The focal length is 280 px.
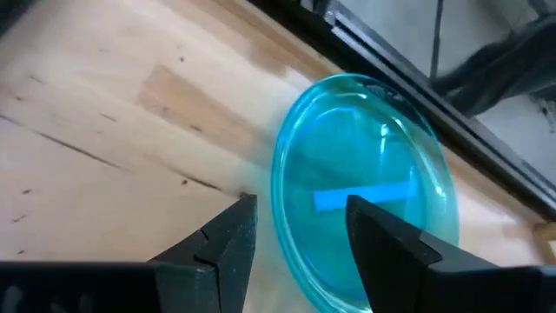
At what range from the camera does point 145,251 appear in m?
0.115

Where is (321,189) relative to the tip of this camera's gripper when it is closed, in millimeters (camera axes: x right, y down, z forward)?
(15, -1, 57)

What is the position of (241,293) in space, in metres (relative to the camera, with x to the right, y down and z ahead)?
(-0.011, 0.040, 0.083)

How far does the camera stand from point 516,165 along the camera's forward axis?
0.285 meters

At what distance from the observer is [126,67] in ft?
0.419

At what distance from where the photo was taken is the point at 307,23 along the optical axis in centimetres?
18.1

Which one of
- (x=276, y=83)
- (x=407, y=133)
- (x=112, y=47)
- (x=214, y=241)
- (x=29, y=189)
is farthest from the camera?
(x=407, y=133)

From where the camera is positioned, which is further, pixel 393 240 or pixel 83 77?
pixel 83 77

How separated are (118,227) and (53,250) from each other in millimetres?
22

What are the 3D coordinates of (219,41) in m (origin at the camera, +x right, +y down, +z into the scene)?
(-0.033, -0.065, 0.155)

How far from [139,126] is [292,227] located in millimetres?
90

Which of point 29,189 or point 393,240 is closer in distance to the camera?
point 393,240

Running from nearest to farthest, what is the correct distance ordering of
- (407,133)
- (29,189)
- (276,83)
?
(29,189) < (276,83) < (407,133)

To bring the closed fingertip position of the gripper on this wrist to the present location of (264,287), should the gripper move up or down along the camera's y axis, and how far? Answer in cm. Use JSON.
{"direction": "down", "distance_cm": 4.4}

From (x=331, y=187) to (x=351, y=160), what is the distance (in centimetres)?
2.6

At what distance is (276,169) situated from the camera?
152mm

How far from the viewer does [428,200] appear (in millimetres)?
214

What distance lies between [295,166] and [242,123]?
0.038 m

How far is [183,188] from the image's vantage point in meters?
0.129

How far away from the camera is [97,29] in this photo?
125 mm

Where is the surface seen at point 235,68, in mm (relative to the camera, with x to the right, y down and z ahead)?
(-25, -51, 157)

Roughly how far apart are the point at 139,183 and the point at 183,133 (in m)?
0.030

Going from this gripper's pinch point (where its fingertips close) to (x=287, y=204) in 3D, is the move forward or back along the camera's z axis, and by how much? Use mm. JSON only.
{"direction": "forward", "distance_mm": 44}

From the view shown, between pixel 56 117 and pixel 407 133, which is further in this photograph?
pixel 407 133

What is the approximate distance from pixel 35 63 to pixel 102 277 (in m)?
0.120

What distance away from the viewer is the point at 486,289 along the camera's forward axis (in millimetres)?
45

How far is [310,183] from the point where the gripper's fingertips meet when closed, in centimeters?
5.5
